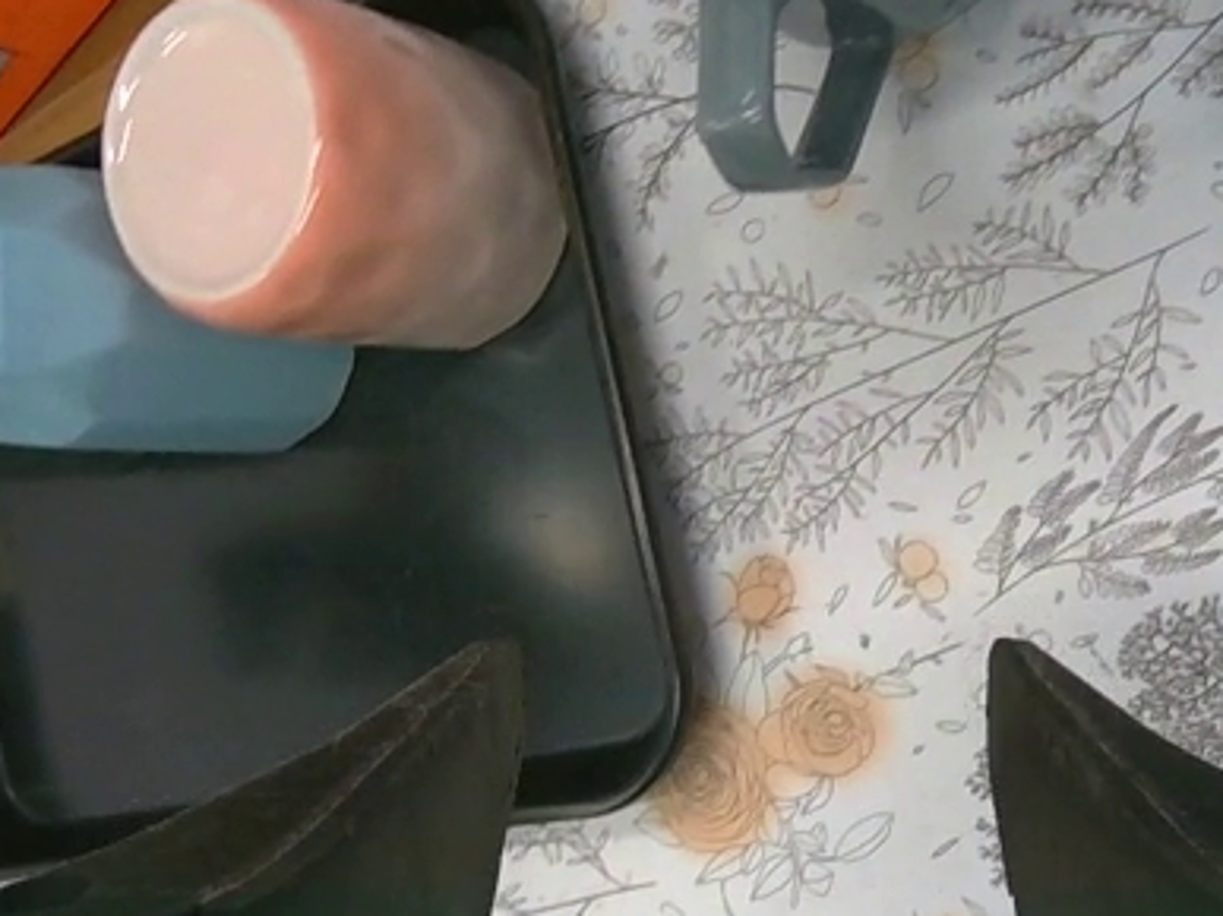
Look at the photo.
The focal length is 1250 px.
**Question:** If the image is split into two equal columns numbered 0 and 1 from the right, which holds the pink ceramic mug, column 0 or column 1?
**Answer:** column 1

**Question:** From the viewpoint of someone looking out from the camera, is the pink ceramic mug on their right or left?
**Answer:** left

